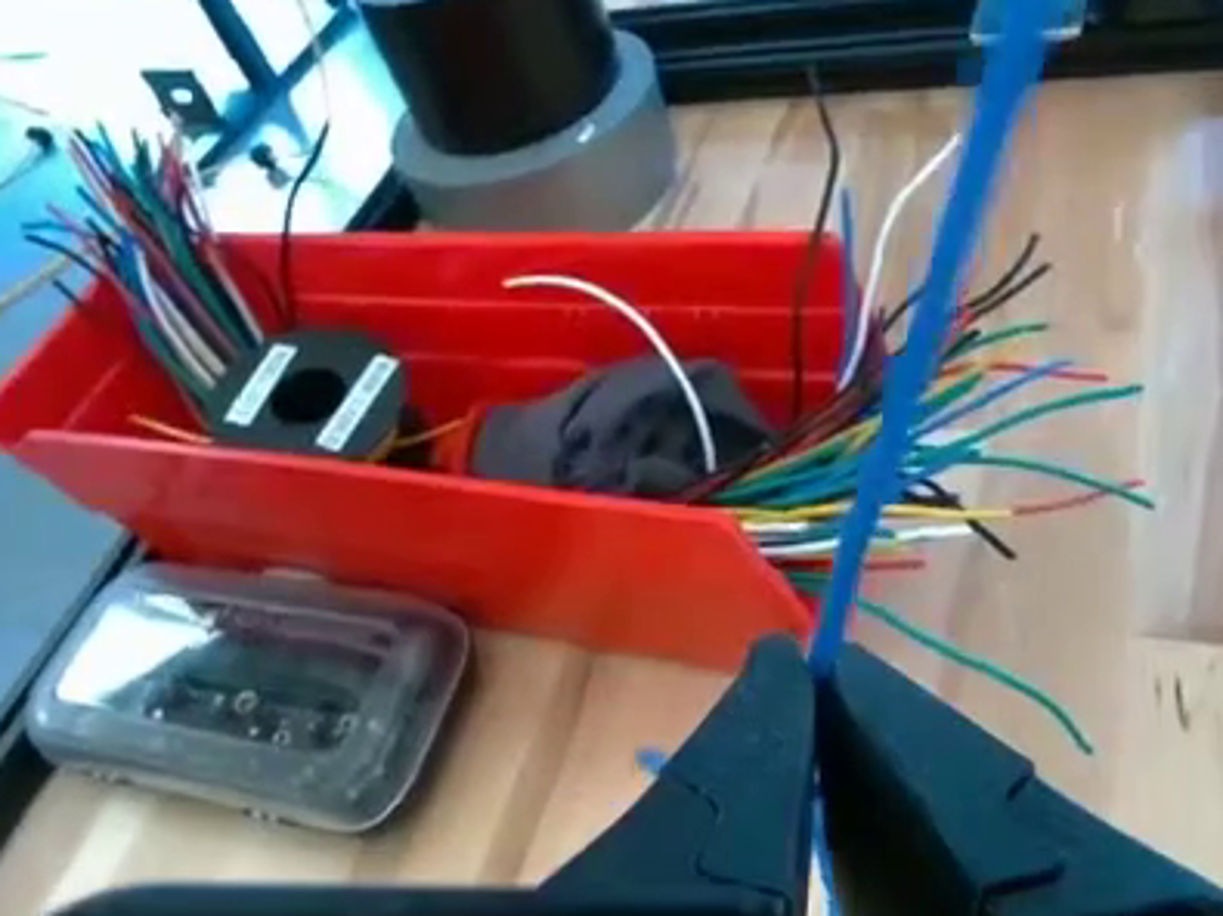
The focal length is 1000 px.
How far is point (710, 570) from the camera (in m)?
0.249
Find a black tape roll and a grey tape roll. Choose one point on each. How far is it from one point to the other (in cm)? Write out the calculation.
Black tape roll: pixel (487, 26), depth ≈ 40.4 cm
Grey tape roll: pixel (577, 181), depth ≈ 44.5 cm
Difference in the image plane ≈ 5.9 cm
Depth difference = 44.5 - 40.4 = 4.1 cm
Straight-line distance = √(difference in the image plane² + depth difference²) = √(5.9² + 4.1²) = 7.2 cm
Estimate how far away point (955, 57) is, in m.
0.465
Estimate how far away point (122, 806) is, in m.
0.342
